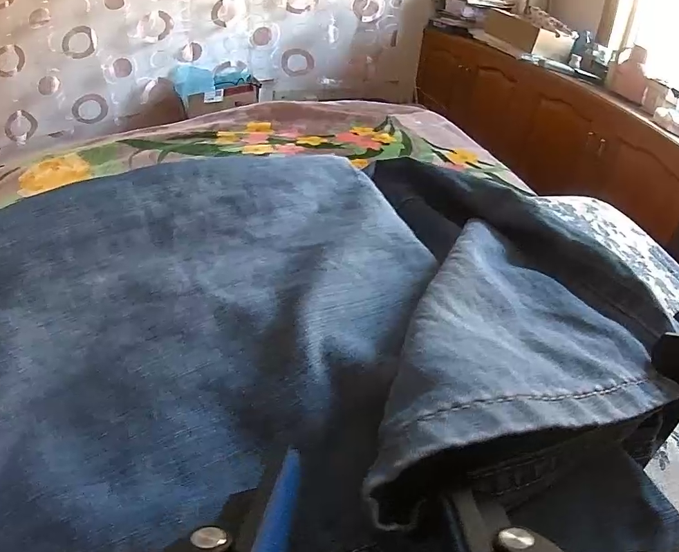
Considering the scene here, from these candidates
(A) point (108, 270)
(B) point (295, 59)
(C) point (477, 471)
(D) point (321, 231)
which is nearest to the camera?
(C) point (477, 471)

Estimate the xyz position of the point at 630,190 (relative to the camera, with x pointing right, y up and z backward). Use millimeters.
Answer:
(952, 332, -1165)

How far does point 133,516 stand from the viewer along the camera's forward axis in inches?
4.01

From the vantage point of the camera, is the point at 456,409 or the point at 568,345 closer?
the point at 456,409

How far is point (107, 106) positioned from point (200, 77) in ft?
1.356

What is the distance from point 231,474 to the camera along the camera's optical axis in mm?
119

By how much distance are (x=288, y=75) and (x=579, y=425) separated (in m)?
1.966

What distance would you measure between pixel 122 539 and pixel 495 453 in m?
0.109

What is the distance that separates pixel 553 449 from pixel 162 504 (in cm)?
11.7

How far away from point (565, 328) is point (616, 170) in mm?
1415

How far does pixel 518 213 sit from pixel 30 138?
1961 mm

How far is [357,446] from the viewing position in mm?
129

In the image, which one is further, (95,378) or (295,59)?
(295,59)

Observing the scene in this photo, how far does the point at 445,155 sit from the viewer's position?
3.627 feet

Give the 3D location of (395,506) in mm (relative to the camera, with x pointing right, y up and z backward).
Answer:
(14, -57, -95)

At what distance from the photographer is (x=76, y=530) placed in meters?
0.094

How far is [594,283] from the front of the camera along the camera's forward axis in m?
0.168

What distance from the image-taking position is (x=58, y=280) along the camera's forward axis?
0.481 feet

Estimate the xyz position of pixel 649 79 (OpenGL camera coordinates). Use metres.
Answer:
(1.135, 0.821, -1.184)

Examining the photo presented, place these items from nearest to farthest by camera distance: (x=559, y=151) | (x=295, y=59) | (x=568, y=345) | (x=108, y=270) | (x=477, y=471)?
(x=477, y=471), (x=568, y=345), (x=108, y=270), (x=559, y=151), (x=295, y=59)

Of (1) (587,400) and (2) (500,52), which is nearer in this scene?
(1) (587,400)

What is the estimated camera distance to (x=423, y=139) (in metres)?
1.181

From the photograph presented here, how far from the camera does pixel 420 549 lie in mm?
105
